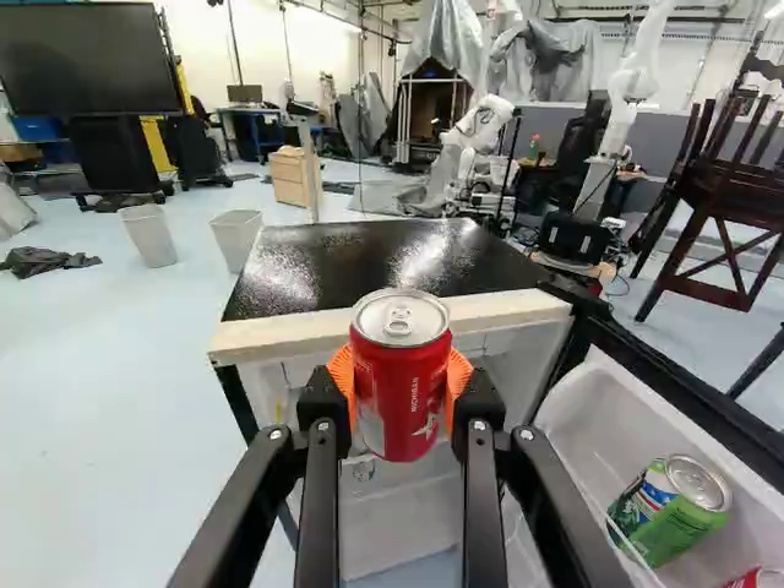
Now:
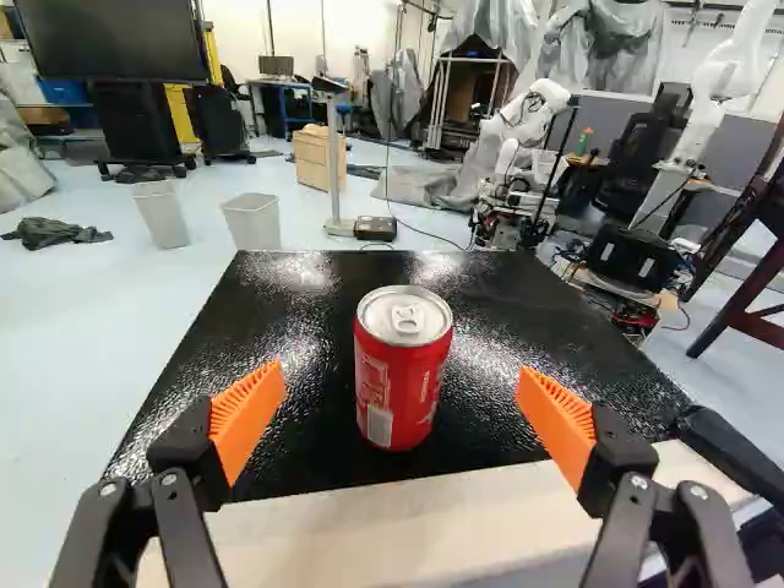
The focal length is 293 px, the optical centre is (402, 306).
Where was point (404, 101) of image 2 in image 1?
[372, 120]
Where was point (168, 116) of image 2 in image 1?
[144, 147]
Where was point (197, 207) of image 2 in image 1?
[181, 229]
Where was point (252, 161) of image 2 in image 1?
[229, 184]
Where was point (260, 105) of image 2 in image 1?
[231, 132]
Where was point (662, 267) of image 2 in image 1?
[597, 243]
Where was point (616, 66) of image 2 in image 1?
[557, 79]
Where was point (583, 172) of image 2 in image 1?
[535, 173]
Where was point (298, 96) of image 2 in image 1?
[268, 121]
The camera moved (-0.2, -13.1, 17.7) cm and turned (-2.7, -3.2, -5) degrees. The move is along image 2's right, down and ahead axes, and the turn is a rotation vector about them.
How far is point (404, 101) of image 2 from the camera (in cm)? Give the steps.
Match in image 1: (372, 120)
Lens distortion: small
Without the rotation = (372, 120) rotated by (2.7, 3.2, 5) degrees = (405, 99)
Disparity in y = 99 - 101 = -2 px, too small to triangulate
Estimated depth ≈ 685.3 cm
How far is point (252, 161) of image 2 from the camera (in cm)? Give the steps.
Match in image 1: (229, 184)
Lens distortion: small
Without the rotation = (229, 184) rotated by (2.7, 3.2, 5) degrees = (259, 157)
Disparity in x = 259 - 252 = 7 px, too small to triangulate
Estimated depth ≈ 412.0 cm
